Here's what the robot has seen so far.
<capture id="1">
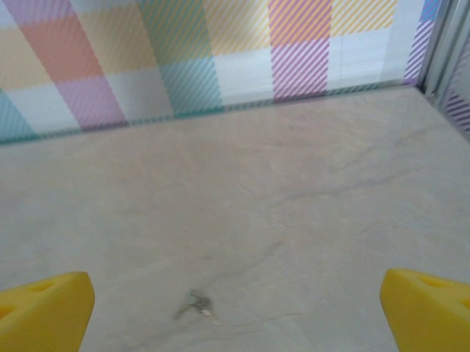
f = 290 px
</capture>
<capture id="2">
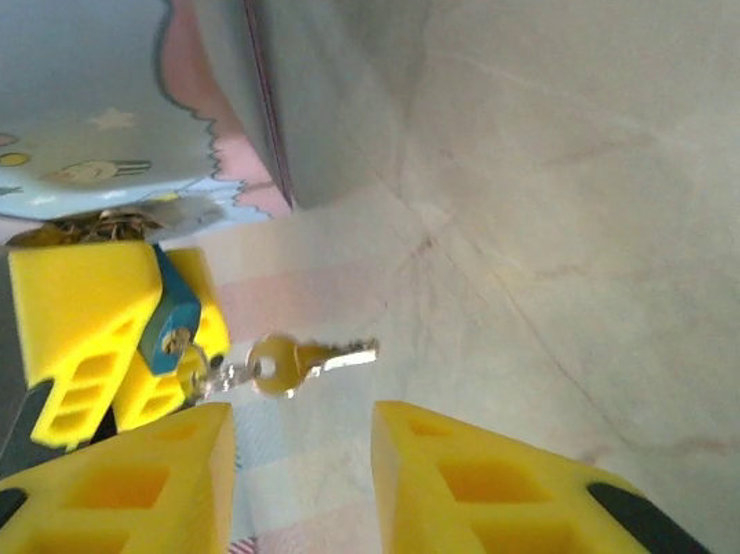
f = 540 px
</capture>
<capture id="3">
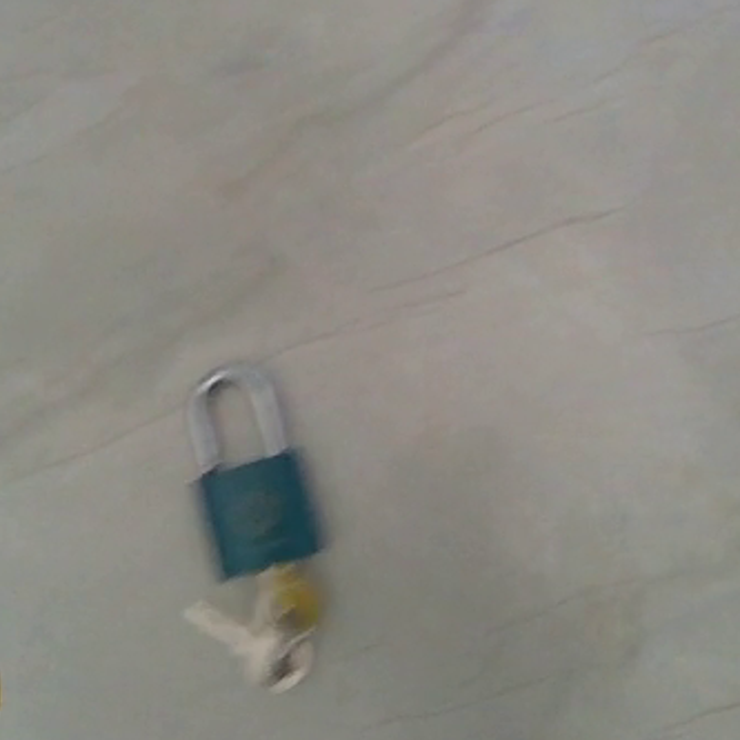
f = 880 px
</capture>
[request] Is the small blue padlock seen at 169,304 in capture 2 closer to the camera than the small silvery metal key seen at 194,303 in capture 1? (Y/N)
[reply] Y
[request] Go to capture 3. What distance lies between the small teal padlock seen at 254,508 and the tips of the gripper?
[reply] approximately 11.6 cm
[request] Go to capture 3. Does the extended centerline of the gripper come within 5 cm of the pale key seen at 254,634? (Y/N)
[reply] N
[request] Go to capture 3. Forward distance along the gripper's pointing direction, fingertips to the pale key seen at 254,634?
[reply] approximately 8.1 cm
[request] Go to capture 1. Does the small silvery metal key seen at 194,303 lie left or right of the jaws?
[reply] left
